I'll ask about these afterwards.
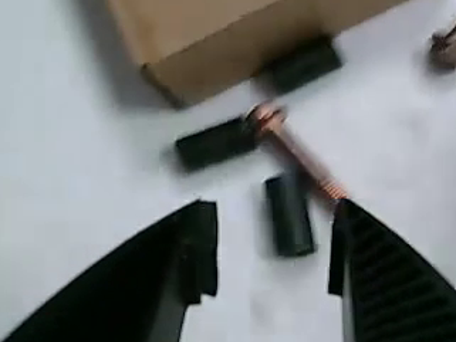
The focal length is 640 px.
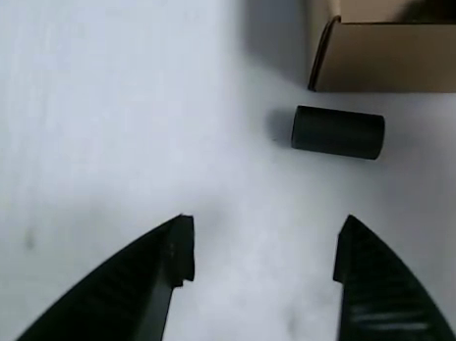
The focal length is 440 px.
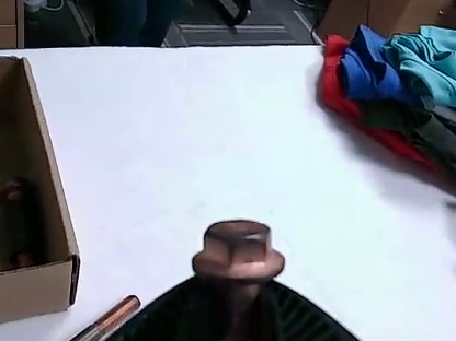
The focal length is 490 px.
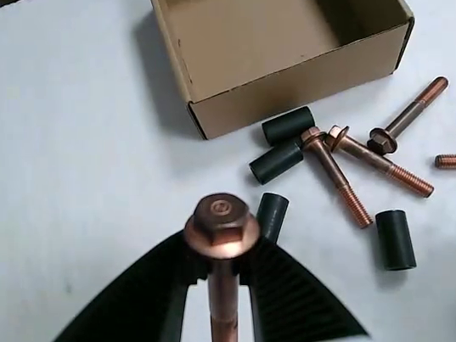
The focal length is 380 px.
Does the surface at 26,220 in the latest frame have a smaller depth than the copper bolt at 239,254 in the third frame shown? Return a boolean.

false

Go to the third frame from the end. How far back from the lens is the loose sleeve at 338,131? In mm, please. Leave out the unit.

179

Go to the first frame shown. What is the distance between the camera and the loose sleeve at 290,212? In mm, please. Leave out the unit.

266

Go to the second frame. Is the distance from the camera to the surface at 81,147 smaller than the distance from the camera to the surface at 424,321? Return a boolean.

false

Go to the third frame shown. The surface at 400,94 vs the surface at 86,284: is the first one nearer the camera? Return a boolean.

false

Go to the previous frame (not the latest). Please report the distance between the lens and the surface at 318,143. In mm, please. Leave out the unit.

449

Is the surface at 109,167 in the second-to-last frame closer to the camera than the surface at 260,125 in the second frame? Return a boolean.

false

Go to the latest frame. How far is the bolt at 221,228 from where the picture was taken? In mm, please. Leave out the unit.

113

